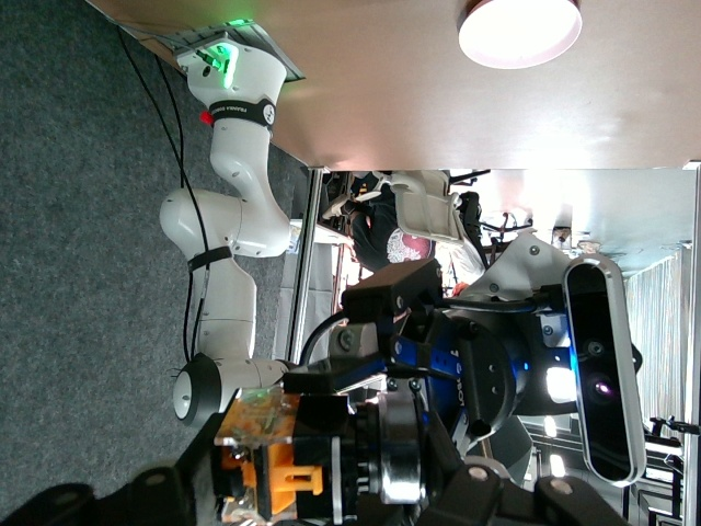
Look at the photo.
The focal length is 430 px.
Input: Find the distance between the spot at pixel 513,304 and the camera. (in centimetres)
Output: About 24.6 centimetres
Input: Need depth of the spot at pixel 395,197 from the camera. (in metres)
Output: About 2.205 metres
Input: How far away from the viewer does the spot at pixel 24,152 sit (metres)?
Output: About 0.712 metres
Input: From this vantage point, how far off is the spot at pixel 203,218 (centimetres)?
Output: About 66.8 centimetres
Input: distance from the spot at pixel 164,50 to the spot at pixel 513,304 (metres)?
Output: About 0.911 metres
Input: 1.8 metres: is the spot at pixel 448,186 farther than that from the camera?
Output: Yes
